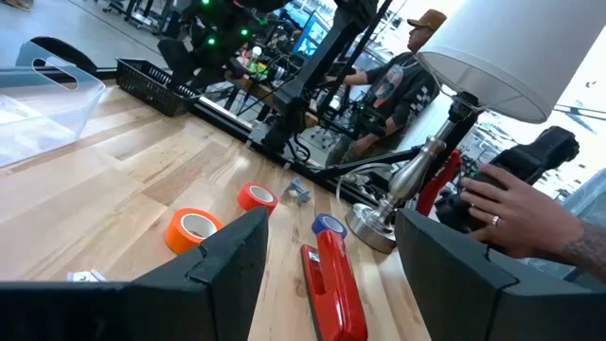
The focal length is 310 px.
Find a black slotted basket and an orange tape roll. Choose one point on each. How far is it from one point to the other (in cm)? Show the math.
Black slotted basket: at (142, 79), depth ≈ 60.5 cm
Orange tape roll: at (194, 224), depth ≈ 36.4 cm
Difference in the image plane ≈ 31.3 cm
Depth difference = 60.5 - 36.4 = 24.1 cm
Straight-line distance = sqrt(difference in the image plane^2 + depth difference^2) = sqrt(31.3^2 + 24.1^2) = 39.5 cm
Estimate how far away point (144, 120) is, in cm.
56.8
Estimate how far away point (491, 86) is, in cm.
51.5
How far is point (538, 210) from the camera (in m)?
0.370
